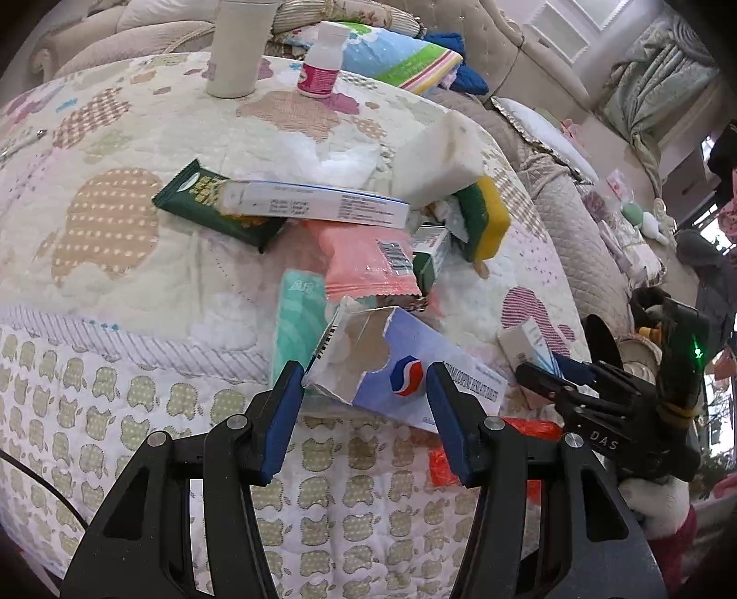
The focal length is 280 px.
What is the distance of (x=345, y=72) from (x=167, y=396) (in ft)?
1.706

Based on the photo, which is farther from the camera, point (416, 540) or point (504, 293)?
point (504, 293)

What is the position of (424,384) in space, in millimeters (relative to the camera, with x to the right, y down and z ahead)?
(27, 39, 126)

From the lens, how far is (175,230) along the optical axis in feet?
0.513

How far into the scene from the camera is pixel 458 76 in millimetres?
900

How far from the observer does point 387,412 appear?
0.115 meters

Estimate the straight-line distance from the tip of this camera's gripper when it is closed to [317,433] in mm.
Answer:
44

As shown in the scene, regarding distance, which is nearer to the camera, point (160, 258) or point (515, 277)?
point (160, 258)

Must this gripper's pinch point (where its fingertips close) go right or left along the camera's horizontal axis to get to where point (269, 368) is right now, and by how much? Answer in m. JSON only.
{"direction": "left", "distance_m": 0.051}

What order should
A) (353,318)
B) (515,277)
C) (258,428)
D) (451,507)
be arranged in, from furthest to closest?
(515,277) > (451,507) > (353,318) > (258,428)

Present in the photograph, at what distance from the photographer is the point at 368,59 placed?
2.164 feet

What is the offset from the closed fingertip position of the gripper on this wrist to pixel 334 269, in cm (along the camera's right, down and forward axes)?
(-1.5, -5.0, 0.5)

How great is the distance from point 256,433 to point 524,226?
38.8cm

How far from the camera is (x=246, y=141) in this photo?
0.708 ft

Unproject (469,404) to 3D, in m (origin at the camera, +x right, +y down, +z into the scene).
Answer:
(0.036, 0.035, 0.087)

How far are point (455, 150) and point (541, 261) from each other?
226 mm

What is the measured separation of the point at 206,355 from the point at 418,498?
147 millimetres

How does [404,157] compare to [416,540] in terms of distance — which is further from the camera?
[404,157]

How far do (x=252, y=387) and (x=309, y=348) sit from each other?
1.63 inches

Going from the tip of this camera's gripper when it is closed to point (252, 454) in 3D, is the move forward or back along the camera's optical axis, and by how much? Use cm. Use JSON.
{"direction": "back", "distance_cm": 6.3}

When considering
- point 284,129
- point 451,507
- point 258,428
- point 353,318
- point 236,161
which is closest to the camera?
point 258,428

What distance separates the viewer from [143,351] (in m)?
0.120

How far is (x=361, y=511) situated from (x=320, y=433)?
5.1 cm

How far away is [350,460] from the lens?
13.7cm

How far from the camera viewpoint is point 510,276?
266 mm

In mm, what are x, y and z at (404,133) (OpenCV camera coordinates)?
(52, -218, 322)

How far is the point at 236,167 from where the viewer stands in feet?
0.651
